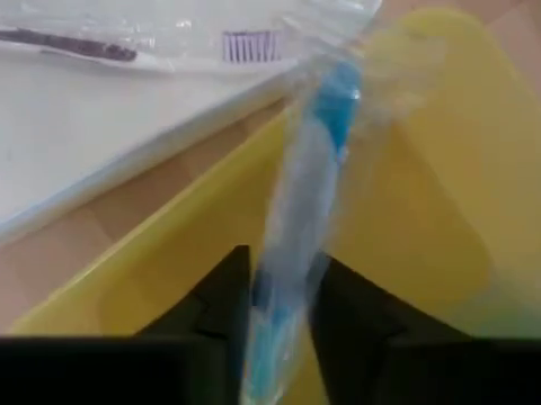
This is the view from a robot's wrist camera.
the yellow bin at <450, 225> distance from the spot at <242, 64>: 11.6 cm
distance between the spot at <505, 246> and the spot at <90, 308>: 18.8 cm
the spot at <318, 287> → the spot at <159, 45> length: 12.5 cm
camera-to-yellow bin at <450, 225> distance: 17.1 cm
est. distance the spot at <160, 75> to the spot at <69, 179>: 6.3 cm
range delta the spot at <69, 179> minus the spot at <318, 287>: 6.9 cm
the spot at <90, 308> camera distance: 16.6 cm
